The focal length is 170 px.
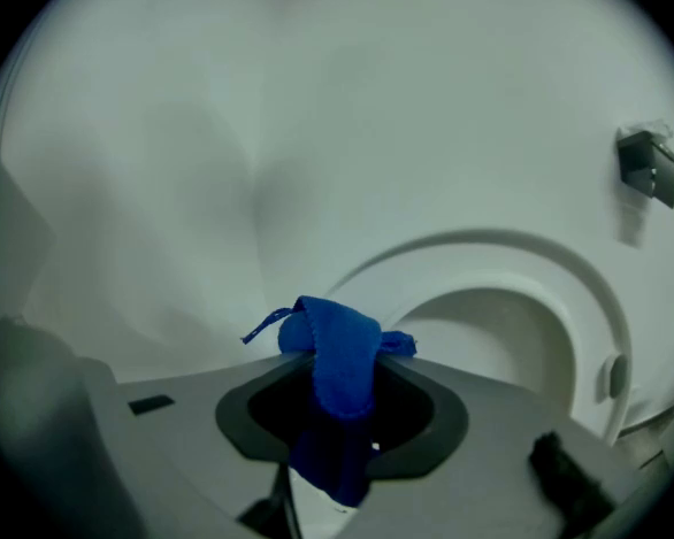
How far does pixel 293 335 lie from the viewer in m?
0.11

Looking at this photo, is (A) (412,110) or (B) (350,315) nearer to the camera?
(B) (350,315)

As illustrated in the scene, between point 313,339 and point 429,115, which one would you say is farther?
point 429,115

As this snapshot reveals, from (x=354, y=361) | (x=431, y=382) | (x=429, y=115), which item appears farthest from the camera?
(x=429, y=115)

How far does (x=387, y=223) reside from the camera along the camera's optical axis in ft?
1.22

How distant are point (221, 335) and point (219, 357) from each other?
0.09 m

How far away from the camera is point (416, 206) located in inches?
13.10

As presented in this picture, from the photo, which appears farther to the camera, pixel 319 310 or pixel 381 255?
pixel 381 255

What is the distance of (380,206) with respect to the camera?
1.213 ft

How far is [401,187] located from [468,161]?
0.492 feet

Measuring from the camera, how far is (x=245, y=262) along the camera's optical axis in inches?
21.58

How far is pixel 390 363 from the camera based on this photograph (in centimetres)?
8.5

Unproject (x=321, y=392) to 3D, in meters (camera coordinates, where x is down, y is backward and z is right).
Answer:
(0.068, -0.084, -0.009)

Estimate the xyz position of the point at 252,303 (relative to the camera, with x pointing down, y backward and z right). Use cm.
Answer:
(12.6, -59.1, -30.6)

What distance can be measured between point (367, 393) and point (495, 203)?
0.39m

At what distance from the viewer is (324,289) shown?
1.618 feet

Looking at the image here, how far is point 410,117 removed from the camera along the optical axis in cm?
28.6

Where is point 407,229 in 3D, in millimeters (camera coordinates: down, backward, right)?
(-87, -353, 153)

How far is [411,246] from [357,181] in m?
0.20

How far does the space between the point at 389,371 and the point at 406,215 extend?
1.114ft

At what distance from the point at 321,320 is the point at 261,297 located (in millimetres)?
588

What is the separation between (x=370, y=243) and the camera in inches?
15.76

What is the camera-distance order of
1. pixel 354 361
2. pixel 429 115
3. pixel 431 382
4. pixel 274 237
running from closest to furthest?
pixel 431 382
pixel 354 361
pixel 429 115
pixel 274 237
